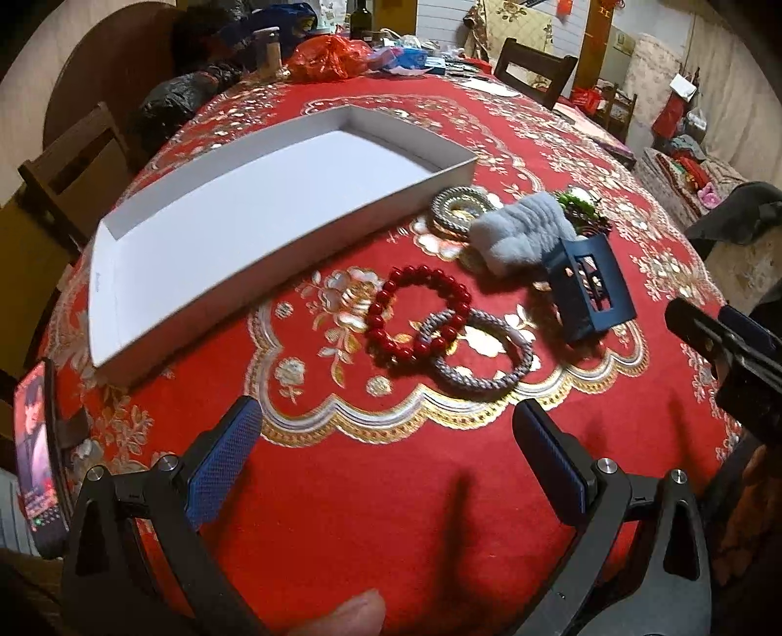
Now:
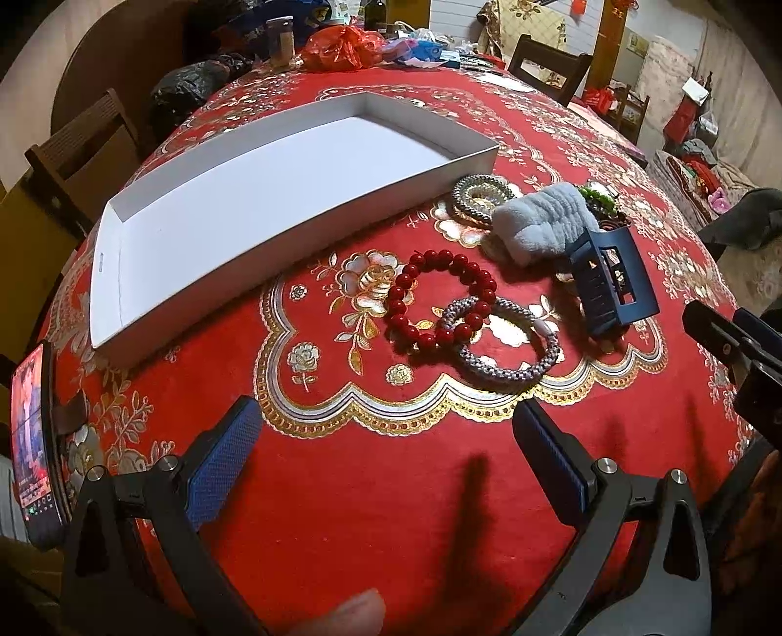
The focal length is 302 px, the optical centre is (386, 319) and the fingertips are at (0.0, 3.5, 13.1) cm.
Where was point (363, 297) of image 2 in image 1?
[344, 313]
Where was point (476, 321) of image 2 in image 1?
[451, 334]
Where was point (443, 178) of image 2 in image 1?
[423, 192]
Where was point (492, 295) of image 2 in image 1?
[467, 308]
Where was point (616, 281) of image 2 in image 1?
[593, 287]
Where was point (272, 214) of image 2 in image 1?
[260, 233]
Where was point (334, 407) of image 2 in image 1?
[319, 417]
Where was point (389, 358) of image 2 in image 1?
[369, 371]
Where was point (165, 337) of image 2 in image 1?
[161, 355]
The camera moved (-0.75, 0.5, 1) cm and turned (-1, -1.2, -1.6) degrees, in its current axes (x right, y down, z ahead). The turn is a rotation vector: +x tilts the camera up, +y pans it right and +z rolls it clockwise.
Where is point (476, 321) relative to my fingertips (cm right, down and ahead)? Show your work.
Match in image 1: (451, 334)
Lens distortion: small
Without the rotation = (451, 334) rotated by (1, 1.2, 1.6) degrees = (457, 331)
Shift in x = 457 − 476 = -19 px
Pixels from centre = 457 − 386 = 71 px
Depth = (focal length × move right − pixels from centre × move ahead) / shift = (302 × (-0.75) − 71 × 1) / (-19) = (-226.5 − 71) / (-19) = -297.5 / (-19) = 15.7 cm
Right of the camera ≈ 4.8 cm
Down from the camera ≈ 0.1 cm
From the fingertips = (right, down, depth) − fingertips = (4.8, 0.1, 15.7) − (0.0, 3.5, 13.1) = (4.8, -3.4, 2.6) cm
Between the fingers? no
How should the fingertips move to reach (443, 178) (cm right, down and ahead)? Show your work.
Match in image 1: (423, 192)
Lens distortion: too large to triangulate
Depth ≈ 21.0 cm
Right of the camera ≈ 4.3 cm
Down from the camera ≈ -10.8 cm
From the fingertips = (right, down, depth) − fingertips = (4.3, -10.8, 21.0) − (0.0, 3.5, 13.1) = (4.3, -14.3, 7.9) cm
Between the fingers? no
